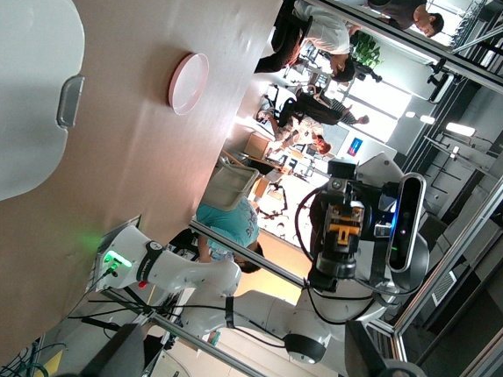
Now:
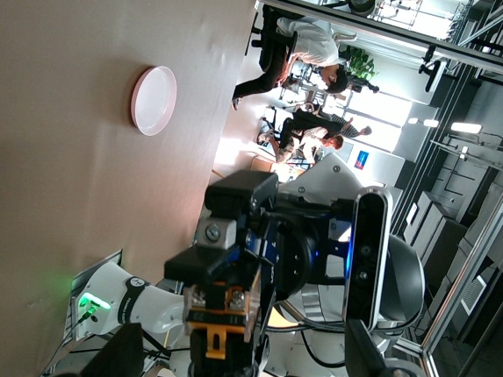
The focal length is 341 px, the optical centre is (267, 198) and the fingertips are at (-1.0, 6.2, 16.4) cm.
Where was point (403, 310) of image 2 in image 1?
[409, 281]
